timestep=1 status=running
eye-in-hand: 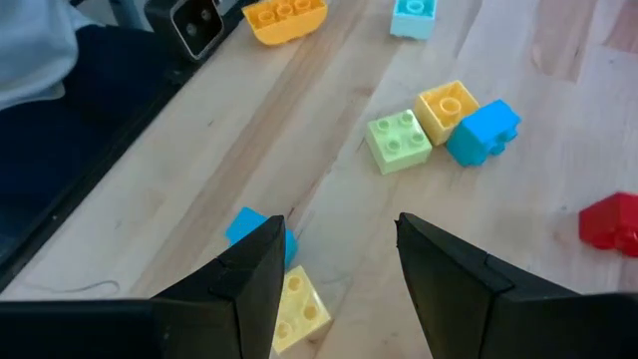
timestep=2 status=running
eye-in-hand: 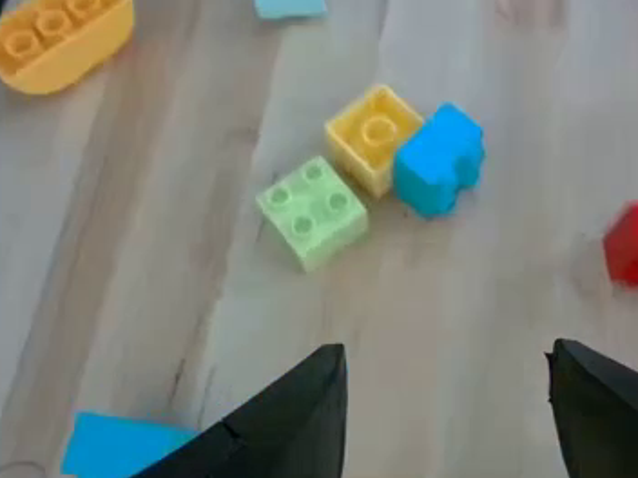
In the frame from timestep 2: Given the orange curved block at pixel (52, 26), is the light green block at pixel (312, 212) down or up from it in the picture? down
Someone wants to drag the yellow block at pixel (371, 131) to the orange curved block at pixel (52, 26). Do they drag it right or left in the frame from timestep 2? left
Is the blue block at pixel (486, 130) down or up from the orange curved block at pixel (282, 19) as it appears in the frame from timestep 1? down
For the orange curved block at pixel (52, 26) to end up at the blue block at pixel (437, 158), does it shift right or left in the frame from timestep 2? right
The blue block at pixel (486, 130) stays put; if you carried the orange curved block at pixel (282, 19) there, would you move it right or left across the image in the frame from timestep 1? right
